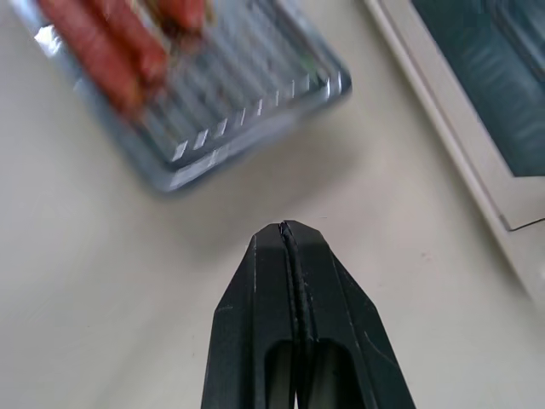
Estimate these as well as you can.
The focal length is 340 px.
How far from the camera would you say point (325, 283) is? about 6.7 cm
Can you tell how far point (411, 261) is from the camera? about 21.2 cm
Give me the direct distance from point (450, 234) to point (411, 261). about 3.7 cm
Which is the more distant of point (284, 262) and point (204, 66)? point (204, 66)
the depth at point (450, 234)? about 22.3 cm
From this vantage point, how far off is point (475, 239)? about 22.3 cm
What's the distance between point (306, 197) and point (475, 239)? about 12.0 cm
